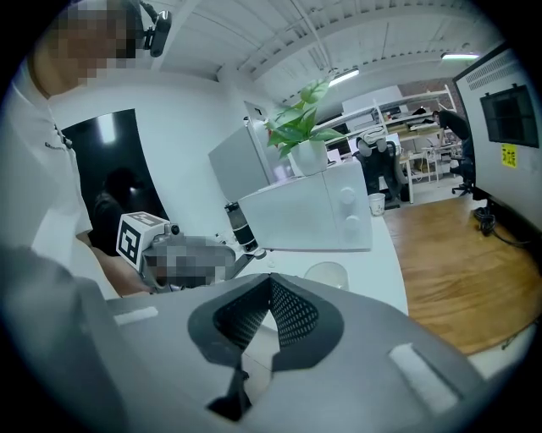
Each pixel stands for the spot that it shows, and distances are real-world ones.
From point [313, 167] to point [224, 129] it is 1.46 m.
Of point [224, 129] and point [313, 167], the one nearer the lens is point [313, 167].
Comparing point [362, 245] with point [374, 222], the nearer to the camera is point [362, 245].
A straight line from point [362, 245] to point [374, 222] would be 0.18 m long.
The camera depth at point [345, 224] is 0.32 m.
